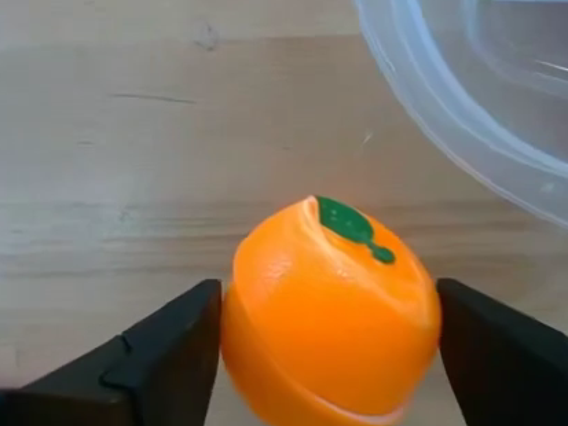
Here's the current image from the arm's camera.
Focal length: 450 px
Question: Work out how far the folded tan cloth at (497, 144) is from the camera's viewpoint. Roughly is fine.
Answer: I don't see a folded tan cloth.

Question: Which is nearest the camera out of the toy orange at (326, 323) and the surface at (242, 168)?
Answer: the toy orange at (326, 323)

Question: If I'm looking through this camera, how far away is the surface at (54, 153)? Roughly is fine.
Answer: 0.14 m

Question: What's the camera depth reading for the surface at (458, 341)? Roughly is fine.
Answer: 0.09 m

